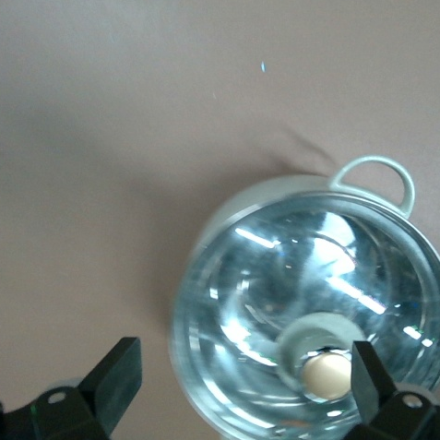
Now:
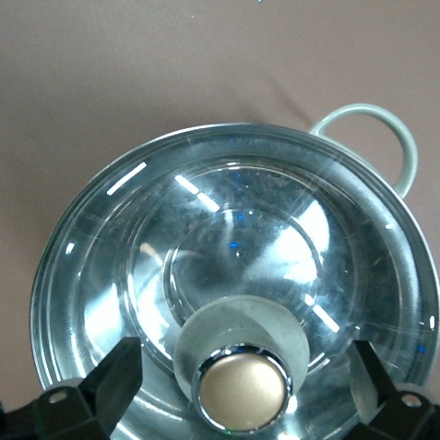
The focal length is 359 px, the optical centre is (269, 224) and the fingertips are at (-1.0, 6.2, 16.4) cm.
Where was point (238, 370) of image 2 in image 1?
[323, 364]
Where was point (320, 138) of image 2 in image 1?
[339, 189]
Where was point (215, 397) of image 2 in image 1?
[313, 383]
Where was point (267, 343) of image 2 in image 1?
[336, 342]
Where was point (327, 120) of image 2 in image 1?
[343, 171]
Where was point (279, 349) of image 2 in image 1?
[344, 344]
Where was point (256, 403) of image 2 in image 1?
[338, 382]
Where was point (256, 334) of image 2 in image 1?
[327, 337]
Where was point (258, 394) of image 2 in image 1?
[338, 376]
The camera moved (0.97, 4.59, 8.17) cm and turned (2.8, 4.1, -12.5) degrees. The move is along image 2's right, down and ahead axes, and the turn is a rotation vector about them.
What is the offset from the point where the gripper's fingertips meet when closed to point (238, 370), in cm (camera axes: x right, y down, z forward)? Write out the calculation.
Match in image 1: (323, 364)
Lens distortion: small
Without the rotation = (323, 364) rotated by (-2.8, -4.1, 12.5) degrees = (264, 389)
Shift in x = 264 - 238 = 26 px
Pixels from centre = 264 - 269 = -5 px
Depth = (focal length * move right - pixels from centre * move ahead) / shift = (359 * 0.97 - (-5) * 8.17) / 26 = (348.23 - (-40.85)) / 26 = 389.08 / 26 = 15.0 cm
Right of the camera = (x - centre x) * depth / focal length = (238 - 269) * 15.0 / 359 = -1.3 cm
Down from the camera = (y - centre y) * depth / focal length = (370 - 224) * 15.0 / 359 = 6.1 cm
Offset = (right, down, depth) - fingertips = (-1.3, 6.1, 15.0) - (-1.0, 6.2, 16.4) = (-0.3, -0.1, -1.4) cm
Between the fingers? yes
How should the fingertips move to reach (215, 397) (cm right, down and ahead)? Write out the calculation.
Match in image 1: (313, 383)
Lens distortion: small
Without the rotation = (313, 383) rotated by (-2.8, -4.1, 12.5) degrees = (250, 407)
Shift in x = 250 - 215 = 35 px
Pixels from centre = 250 - 269 = -19 px
Depth = (focal length * move right - pixels from centre * move ahead) / shift = (359 * 0.97 - (-19) * 8.17) / 35 = (348.23 - (-155.23)) / 35 = 503.46 / 35 = 14.4 cm
Right of the camera = (x - centre x) * depth / focal length = (215 - 269) * 14.4 / 359 = -2.2 cm
Down from the camera = (y - centre y) * depth / focal length = (397 - 224) * 14.4 / 359 = 6.9 cm
Offset = (right, down, depth) - fingertips = (-2.2, 6.9, 14.4) - (-1.0, 6.2, 16.4) = (-1.2, 0.7, -2.0) cm
Between the fingers? yes
